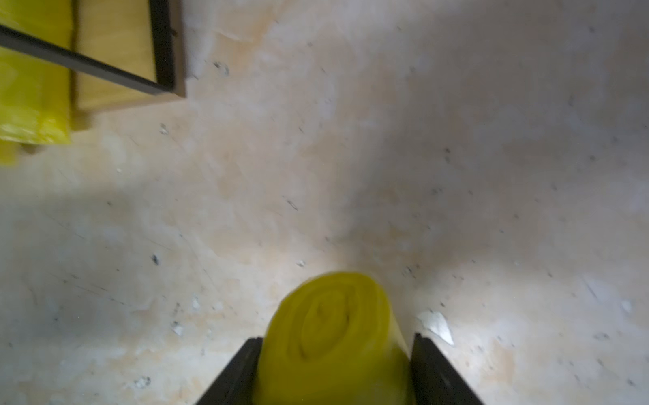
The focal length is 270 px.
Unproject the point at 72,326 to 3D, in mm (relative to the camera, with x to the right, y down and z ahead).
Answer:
(-193, 89, 215)

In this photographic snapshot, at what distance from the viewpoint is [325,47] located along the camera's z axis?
0.468 feet

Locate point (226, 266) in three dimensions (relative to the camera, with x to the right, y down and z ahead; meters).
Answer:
(-0.060, 0.037, 0.170)

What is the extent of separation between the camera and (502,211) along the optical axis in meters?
0.125

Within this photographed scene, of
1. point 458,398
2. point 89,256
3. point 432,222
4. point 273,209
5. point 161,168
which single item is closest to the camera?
point 458,398

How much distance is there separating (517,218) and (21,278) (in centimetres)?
35.5

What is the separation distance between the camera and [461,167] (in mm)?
128

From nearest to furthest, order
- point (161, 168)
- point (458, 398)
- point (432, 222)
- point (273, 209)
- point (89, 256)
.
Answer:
point (458, 398) → point (432, 222) → point (273, 209) → point (161, 168) → point (89, 256)

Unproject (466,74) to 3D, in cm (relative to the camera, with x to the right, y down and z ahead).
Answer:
(6.7, -5.6, 12.5)

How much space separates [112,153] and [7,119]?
0.157ft

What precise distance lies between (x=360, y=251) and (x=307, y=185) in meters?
0.045

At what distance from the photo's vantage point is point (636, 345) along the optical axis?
0.373 feet

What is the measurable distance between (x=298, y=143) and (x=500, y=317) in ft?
0.424

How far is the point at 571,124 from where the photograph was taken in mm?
115

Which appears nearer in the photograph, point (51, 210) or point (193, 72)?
point (193, 72)

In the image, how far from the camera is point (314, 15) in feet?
0.469

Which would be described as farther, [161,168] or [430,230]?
[161,168]

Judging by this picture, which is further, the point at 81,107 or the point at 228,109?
the point at 81,107

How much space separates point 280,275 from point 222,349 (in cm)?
7.2

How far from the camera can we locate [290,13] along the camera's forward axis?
0.147m

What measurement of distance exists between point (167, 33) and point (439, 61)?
151mm

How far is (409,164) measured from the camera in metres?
0.135

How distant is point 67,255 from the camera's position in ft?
0.691
